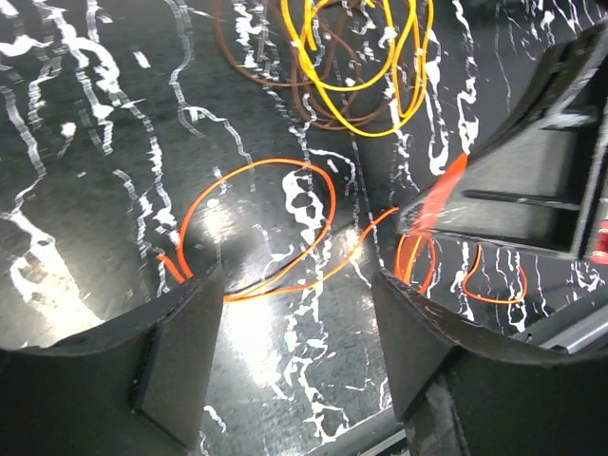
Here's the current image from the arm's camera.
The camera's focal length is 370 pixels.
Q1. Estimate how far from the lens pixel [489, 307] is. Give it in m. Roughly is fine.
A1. 0.34 metres

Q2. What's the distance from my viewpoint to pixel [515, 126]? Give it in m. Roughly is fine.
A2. 0.17 metres

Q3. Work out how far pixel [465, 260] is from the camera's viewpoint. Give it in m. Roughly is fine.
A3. 0.33 metres

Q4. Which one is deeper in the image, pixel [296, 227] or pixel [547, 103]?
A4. Pixel [296, 227]

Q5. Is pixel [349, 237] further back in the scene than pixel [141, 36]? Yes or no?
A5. Yes

